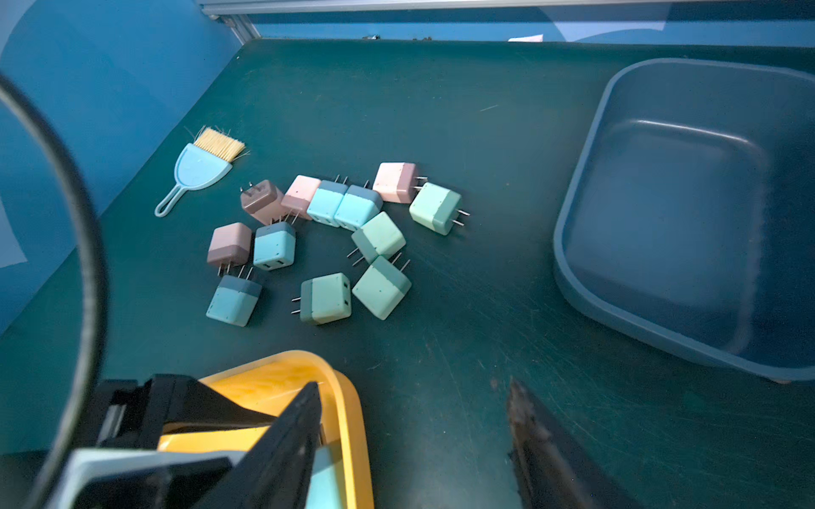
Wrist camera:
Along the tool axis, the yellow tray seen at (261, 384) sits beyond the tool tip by 11.5 cm.
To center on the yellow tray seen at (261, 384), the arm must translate left.
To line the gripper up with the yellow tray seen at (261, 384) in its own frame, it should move 13.4 cm left and 13.6 cm down.
